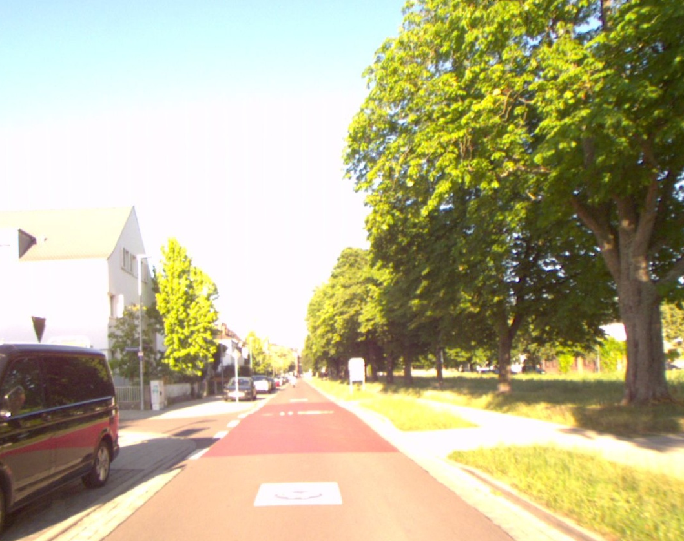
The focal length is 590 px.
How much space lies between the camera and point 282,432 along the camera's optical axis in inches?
600

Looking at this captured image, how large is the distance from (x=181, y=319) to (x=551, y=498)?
32.9 meters

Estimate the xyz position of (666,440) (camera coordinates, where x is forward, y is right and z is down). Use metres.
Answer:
(11.93, 6.38, 3.43)

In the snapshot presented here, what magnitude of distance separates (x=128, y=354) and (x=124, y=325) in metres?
1.44

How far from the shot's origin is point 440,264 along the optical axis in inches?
933

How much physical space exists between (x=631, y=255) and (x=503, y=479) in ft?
28.5

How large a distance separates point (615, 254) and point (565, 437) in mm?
4829

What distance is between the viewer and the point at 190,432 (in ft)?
53.8

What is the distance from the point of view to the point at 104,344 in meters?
28.9

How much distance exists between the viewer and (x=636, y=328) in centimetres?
1481

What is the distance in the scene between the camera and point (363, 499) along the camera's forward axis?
7874 mm

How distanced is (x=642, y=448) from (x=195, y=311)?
29.0m

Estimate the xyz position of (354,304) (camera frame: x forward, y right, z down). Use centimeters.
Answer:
(4367, 68, 265)

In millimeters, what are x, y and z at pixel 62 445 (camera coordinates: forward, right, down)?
(6356, -3298, 2021)

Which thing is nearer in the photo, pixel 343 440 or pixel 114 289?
pixel 343 440

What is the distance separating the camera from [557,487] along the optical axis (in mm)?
7723

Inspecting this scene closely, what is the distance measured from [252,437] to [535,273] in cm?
1507

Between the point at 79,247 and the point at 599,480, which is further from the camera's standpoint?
the point at 79,247

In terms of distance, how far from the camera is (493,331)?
926 inches

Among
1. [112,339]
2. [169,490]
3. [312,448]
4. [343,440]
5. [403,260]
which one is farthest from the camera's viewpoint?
[112,339]

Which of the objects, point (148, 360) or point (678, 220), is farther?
point (148, 360)

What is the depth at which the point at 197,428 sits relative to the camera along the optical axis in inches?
684

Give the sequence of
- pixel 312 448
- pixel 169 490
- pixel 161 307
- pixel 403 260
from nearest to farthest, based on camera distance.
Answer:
pixel 169 490 → pixel 312 448 → pixel 403 260 → pixel 161 307
